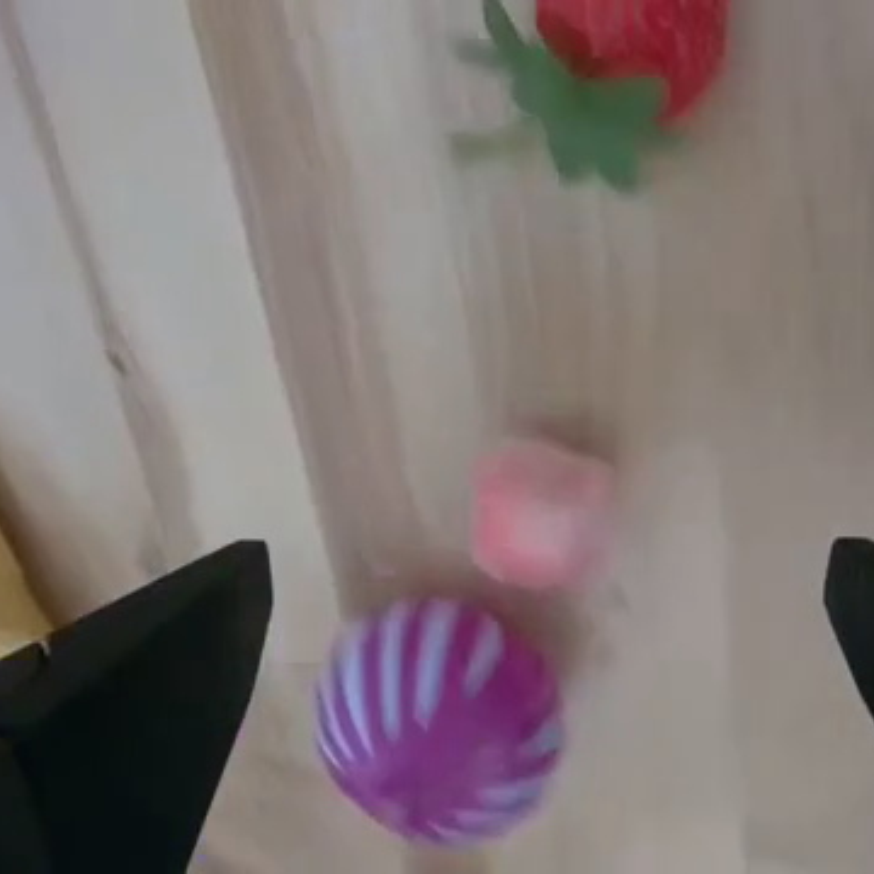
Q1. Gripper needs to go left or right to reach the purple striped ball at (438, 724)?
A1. left

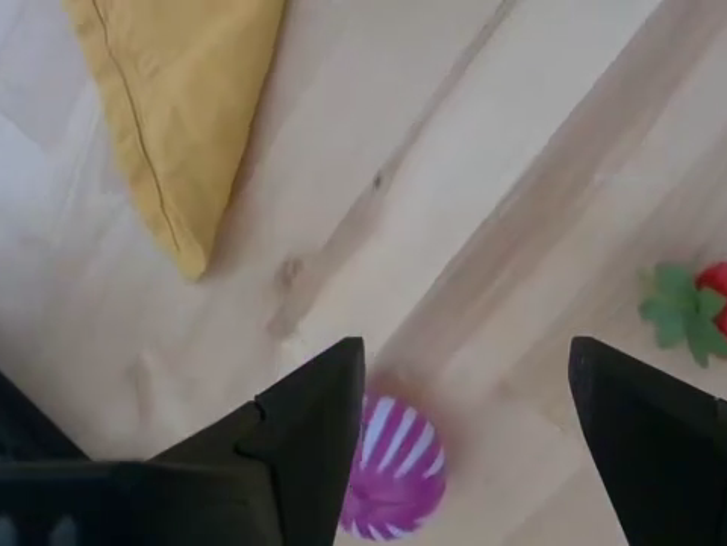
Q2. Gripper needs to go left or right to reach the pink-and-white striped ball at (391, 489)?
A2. left

